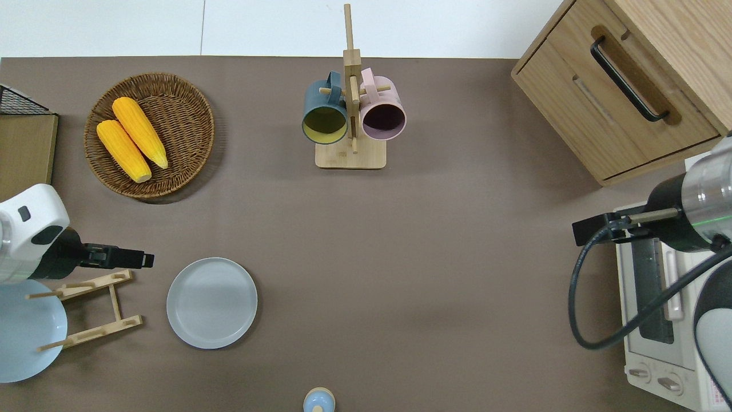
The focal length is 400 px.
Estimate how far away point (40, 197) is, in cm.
46.9
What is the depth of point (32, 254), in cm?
46.6
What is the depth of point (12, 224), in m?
0.455
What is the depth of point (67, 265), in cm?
52.2
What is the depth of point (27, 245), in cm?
45.6
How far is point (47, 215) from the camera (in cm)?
46.0
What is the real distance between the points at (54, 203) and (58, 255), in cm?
7.9
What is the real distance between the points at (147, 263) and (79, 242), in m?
0.104
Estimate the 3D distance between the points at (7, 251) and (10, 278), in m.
0.043
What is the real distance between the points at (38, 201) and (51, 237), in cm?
4.5
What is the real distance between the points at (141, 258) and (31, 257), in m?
0.136
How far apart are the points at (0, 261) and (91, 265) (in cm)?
12.7
